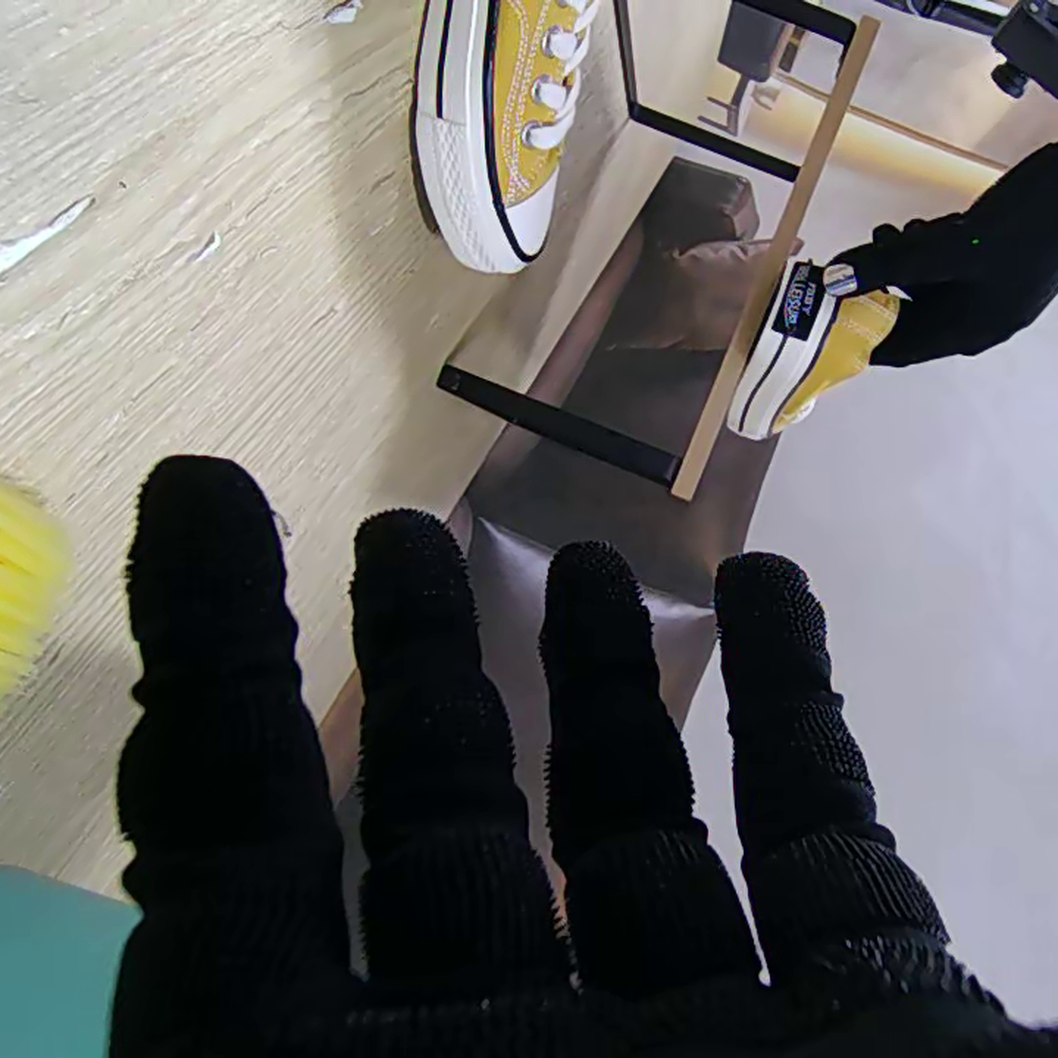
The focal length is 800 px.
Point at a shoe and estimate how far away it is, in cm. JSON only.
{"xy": [500, 46], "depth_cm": 30.6}
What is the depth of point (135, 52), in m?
0.198
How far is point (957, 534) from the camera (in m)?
0.656
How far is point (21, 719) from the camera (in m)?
0.249
